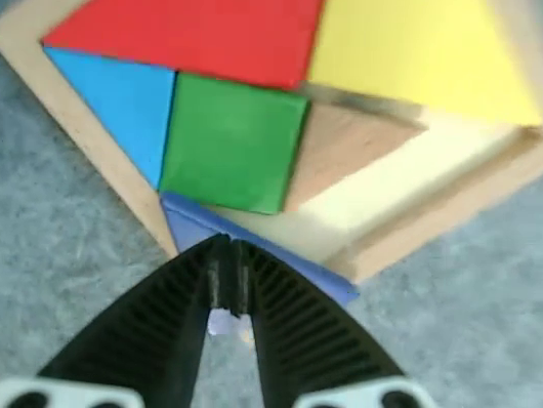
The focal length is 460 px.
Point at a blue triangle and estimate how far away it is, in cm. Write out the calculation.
Position in the image: (127, 94)
Opposite edges: (99, 118), (163, 67)
Apparent size = √((163 - 99)² + (118 - 67)²) = 82 px
Real size ≈ 2.2 cm
Distance = focal length · real size / apparent size = 460 · 2.2 / 82 = 12.3 cm
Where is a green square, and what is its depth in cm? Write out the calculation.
Position in the image: (234, 131)
Opposite edges: (169, 133), (294, 157)
Apparent size = √((294 - 169)² + (157 - 133)²) = 127 px
Real size ≈ 3.5 cm
Distance = focal length · real size / apparent size = 460 · 3.5 / 127 = 12.7 cm
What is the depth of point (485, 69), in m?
0.124
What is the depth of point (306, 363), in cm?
8.4
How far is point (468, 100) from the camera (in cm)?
12.6
